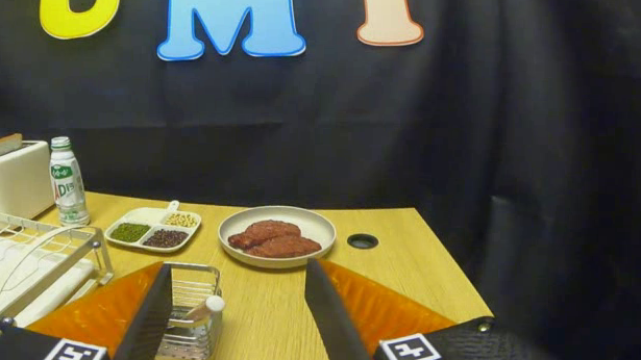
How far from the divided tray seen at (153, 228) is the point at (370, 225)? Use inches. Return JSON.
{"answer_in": 16.1}
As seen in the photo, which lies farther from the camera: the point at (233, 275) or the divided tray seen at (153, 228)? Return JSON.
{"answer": "divided tray seen at (153, 228)"}
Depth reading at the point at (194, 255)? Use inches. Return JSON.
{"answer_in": 20.3}
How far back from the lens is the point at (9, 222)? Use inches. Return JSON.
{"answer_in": 14.7}
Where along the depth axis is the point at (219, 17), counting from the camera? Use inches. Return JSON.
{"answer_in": 26.0}
